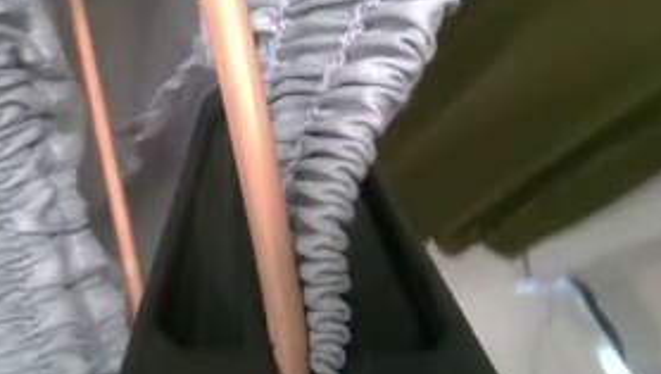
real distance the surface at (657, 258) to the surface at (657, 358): 224 millimetres
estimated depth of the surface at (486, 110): 619 millimetres
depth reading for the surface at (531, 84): 595 millimetres
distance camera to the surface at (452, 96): 604 millimetres
